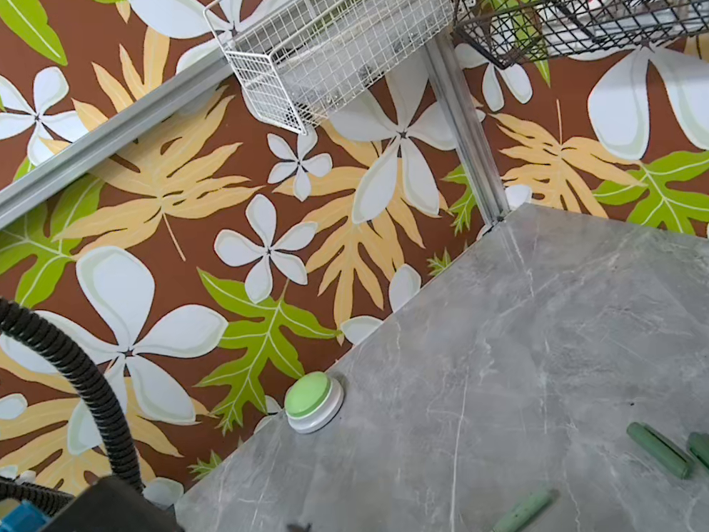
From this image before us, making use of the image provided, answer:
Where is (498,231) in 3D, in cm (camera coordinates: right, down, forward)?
(23.8, -5.0, 78.9)

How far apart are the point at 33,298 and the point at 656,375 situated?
0.70 m

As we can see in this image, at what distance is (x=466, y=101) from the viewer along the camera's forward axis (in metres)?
0.78

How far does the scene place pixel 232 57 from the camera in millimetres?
615

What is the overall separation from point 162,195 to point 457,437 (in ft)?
1.52

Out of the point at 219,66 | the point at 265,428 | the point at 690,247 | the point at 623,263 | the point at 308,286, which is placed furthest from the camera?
the point at 308,286

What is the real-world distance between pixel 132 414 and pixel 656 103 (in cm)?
75.3

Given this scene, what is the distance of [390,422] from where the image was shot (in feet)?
1.90

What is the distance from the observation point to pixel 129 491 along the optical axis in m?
0.11

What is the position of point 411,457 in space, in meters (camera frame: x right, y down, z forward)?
(0.064, 0.201, 0.519)

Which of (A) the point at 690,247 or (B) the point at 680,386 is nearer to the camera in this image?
(B) the point at 680,386

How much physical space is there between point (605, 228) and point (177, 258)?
586 millimetres

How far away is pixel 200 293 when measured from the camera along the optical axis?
69.2cm

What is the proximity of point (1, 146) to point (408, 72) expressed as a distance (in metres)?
0.54

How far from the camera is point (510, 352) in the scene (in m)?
0.56

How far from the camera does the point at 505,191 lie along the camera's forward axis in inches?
33.09

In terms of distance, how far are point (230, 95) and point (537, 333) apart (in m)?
0.48

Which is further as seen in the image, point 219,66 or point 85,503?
point 219,66

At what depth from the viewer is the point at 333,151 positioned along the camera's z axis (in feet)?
2.41

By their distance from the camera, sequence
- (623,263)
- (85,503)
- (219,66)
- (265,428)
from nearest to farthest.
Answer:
(85,503), (623,263), (219,66), (265,428)

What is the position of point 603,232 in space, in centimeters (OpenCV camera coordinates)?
(34.1, -4.1, 64.9)

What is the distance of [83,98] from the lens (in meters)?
0.59

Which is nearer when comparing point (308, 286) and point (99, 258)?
point (99, 258)
